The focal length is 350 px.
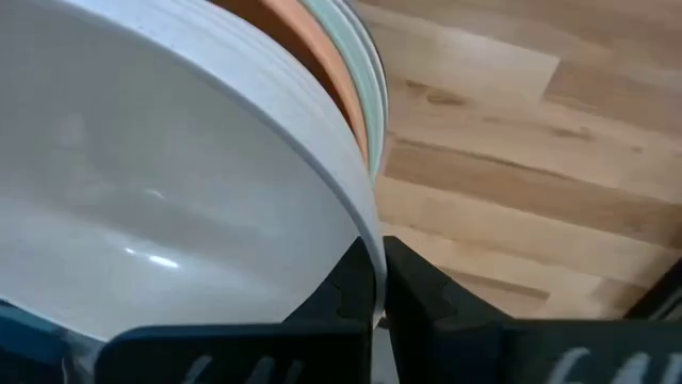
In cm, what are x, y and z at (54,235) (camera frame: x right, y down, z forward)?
(-11.8, 1.7, 13.8)

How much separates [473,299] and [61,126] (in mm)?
143

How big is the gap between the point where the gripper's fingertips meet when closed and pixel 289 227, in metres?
0.044

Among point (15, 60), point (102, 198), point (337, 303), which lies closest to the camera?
point (337, 303)

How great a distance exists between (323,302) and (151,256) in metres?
0.118

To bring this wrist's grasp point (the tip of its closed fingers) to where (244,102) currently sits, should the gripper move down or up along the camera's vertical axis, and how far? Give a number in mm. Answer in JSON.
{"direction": "up", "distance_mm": 36}

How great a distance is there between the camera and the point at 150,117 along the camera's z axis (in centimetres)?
12.5

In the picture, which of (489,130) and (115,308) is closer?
(115,308)

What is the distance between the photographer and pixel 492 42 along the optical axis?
0.828ft

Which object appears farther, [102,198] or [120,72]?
[102,198]

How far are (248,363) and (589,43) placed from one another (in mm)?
307

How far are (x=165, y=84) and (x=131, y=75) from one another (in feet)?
0.034

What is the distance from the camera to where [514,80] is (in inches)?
10.41

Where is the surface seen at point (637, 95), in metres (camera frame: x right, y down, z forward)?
(0.222, -0.074, 0.262)

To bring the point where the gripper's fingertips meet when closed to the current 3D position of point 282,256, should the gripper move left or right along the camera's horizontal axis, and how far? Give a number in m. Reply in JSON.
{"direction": "left", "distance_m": 0.037}

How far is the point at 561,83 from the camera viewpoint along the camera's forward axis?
263 mm

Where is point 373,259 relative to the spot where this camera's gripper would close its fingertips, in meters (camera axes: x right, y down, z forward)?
(-0.004, -0.002, -0.023)

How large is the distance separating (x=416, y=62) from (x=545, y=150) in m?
0.134

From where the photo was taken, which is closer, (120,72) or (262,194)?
(120,72)

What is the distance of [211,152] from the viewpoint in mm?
132

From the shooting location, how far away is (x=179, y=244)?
149mm

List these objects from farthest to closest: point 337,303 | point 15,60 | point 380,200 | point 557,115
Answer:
point 380,200, point 557,115, point 15,60, point 337,303

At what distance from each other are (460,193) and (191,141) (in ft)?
0.820

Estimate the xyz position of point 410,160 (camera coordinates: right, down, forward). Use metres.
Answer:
(0.056, -0.028, 0.307)

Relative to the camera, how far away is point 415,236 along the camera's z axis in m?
0.348

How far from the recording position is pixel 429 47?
25.8cm

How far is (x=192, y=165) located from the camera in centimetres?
13.6
